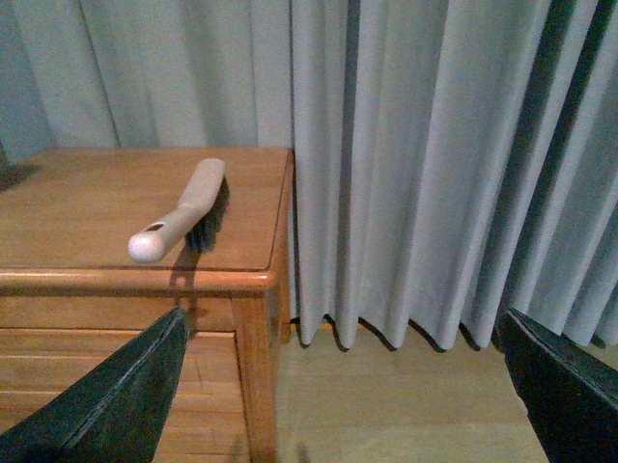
depth of the point at <306, 34>
Answer in cm.

60.3

Which is the closer of the two, the point at <409, 182> or the point at <295, 16>?

point at <295, 16>

Tell me how far into the scene the point at <88, 89> sits, measured from the camera. Answer in cm.

67.8

